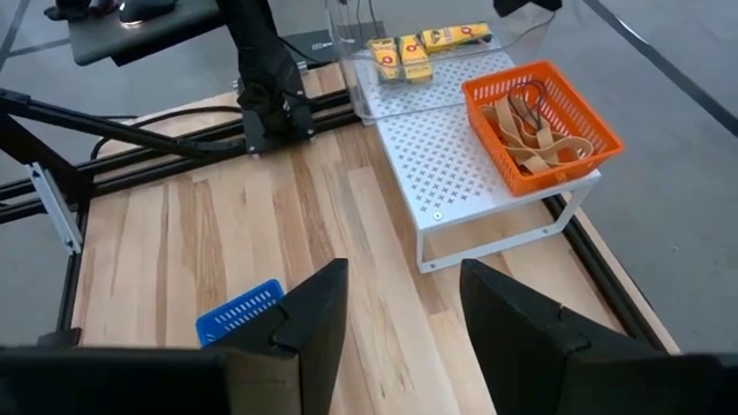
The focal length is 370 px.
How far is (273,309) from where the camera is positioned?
0.236 ft

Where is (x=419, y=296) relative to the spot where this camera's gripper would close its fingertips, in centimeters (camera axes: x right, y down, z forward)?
(5.6, 10.0, 40.5)

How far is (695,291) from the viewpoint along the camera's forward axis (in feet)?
4.32

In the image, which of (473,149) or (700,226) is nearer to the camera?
(473,149)

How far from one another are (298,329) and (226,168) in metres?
0.66

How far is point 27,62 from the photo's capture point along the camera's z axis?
2.43 meters

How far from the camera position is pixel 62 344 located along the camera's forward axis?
0.52 meters

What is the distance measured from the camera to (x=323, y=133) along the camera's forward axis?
693 millimetres

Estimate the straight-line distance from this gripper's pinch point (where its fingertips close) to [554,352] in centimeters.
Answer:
5.2

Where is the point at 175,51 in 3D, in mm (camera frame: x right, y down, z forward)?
(-1208, -988, 2306)

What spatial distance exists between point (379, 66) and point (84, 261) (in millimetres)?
558

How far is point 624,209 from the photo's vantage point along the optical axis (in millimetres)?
1508

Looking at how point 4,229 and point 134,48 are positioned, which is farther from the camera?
point 134,48

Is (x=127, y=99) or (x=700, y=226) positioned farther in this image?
(x=127, y=99)

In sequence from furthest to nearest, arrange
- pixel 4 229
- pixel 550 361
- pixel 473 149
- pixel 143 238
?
pixel 4 229 → pixel 143 238 → pixel 473 149 → pixel 550 361

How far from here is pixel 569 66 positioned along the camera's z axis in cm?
198.2

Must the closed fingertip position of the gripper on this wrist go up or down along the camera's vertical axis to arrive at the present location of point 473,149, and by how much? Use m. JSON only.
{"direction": "up", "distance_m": 0.094}

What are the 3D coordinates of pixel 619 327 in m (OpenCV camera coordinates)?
(0.313, 0.147, 0.466)

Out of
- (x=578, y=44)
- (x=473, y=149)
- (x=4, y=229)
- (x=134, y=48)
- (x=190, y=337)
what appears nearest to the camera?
(x=473, y=149)

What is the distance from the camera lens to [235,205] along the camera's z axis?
62.6 cm

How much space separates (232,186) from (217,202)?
3.8cm

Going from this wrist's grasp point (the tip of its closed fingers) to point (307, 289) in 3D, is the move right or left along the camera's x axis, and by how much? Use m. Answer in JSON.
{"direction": "left", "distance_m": 0.024}

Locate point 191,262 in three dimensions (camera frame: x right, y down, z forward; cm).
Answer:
(-27.7, 8.0, 57.9)

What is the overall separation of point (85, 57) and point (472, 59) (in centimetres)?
80.5

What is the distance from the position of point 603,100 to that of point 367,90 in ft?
5.79

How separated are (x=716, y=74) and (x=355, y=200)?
7.310 feet

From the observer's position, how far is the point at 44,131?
588 millimetres
